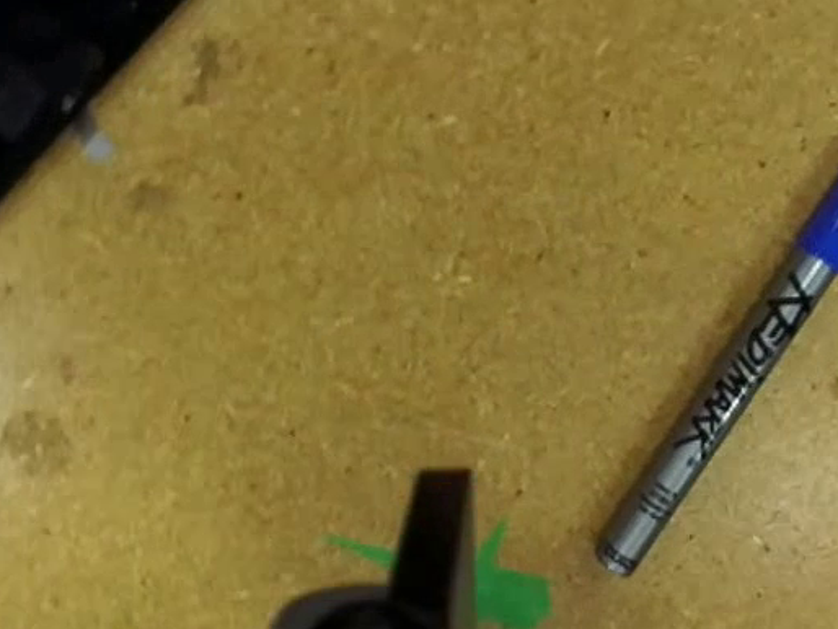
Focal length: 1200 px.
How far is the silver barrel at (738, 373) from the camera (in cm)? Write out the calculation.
True size ~ 12.2 cm
Endpoints: (607, 567), (817, 259)
Size in pixels = sqrt((817 - 607)**2 + (567 - 259)**2) = 373 px
Distance from the camera = focal length * true size / size in pixels = 1200 * 12.2 / 373 = 39.2 cm
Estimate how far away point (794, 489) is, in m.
0.420
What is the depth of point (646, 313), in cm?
39.0
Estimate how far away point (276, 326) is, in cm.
36.7
